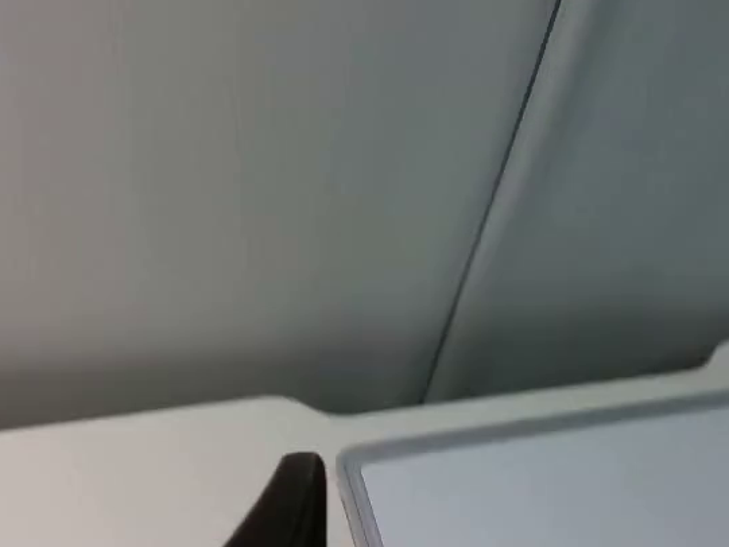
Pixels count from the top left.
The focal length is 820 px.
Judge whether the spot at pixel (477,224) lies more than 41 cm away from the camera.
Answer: yes
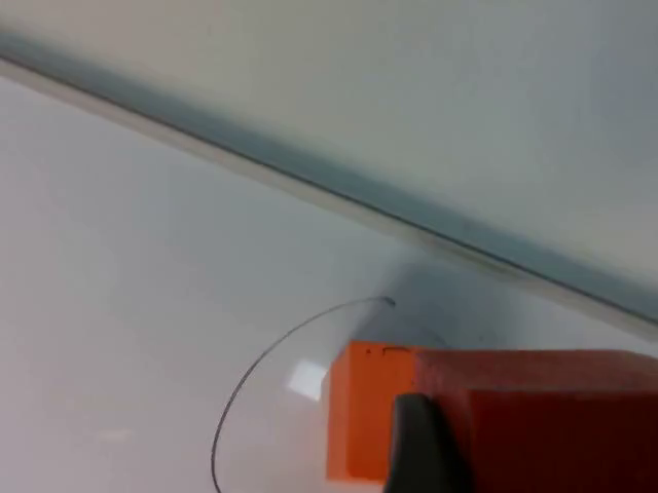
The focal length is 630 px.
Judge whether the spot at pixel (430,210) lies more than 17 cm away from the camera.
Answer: yes
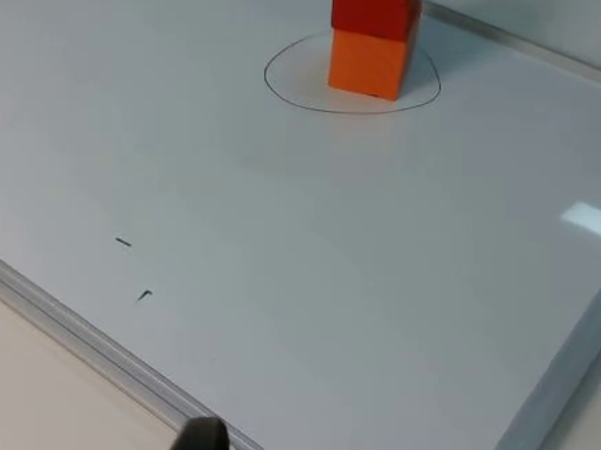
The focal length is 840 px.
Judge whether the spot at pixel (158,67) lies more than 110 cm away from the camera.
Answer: no
